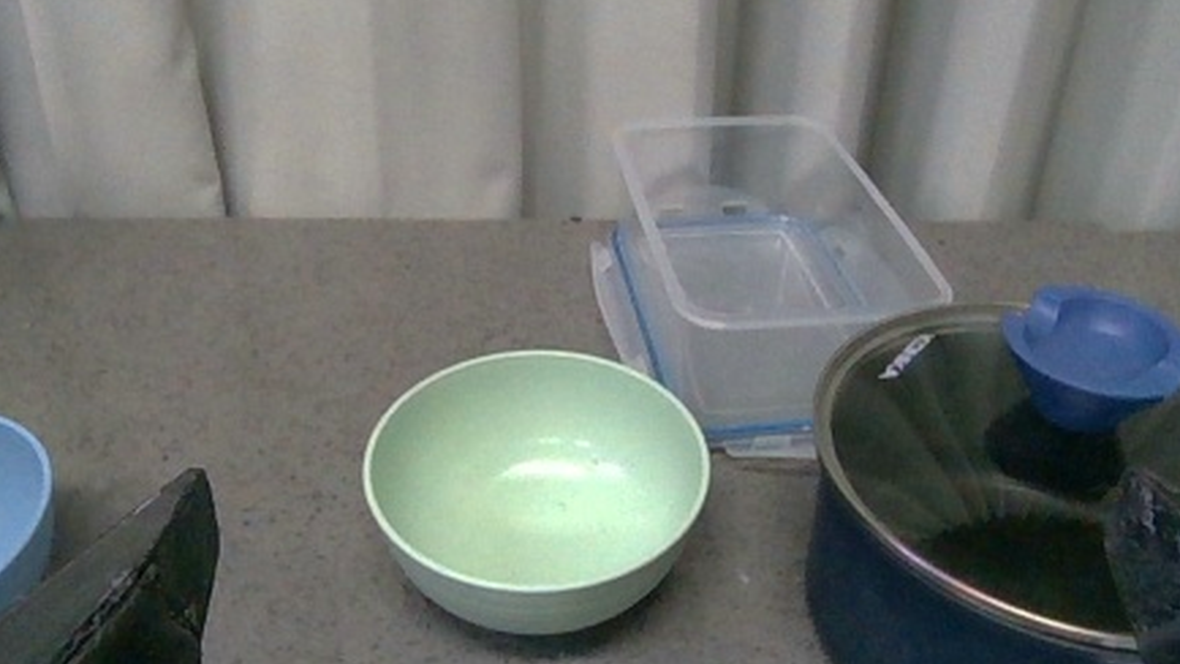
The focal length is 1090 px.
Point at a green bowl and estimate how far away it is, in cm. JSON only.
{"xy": [536, 483], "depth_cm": 48.4}
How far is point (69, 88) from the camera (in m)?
0.644
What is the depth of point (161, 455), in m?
0.521
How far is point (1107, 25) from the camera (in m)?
0.687
